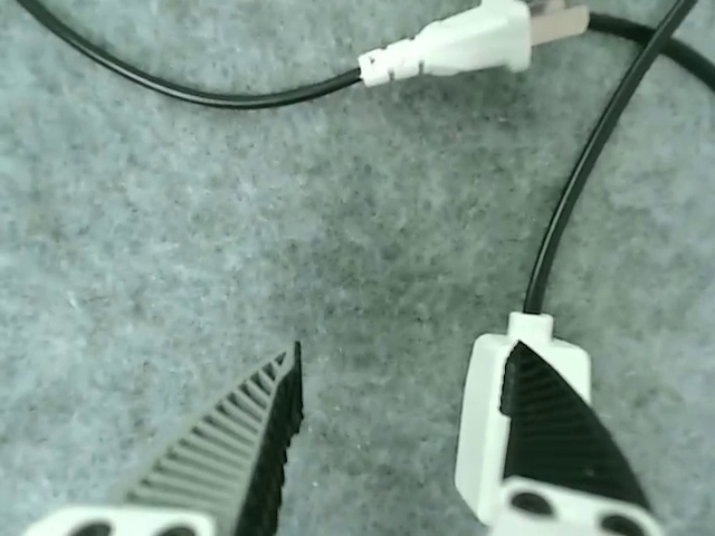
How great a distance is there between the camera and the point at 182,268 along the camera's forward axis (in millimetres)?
109

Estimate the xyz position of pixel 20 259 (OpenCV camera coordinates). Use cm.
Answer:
(-6.8, -0.1, 10.7)

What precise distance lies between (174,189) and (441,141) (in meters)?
0.057

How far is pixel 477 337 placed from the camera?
0.410 feet

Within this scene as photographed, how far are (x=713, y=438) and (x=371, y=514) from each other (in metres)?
0.100

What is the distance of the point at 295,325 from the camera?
0.115m

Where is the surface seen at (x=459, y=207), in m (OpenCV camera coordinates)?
(0.025, -0.012, 0.112)

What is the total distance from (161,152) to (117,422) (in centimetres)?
6.1

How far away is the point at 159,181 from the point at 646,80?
0.106 meters

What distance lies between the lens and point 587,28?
0.106m

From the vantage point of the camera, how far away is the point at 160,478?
7.8 centimetres

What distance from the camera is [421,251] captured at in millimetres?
113

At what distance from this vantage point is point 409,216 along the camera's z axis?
0.111m

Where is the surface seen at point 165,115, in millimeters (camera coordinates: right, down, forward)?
(-36, -30, 103)

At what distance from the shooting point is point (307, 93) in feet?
0.337

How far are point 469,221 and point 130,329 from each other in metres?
0.079

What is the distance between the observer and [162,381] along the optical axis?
114 mm

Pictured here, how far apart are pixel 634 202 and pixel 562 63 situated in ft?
0.123
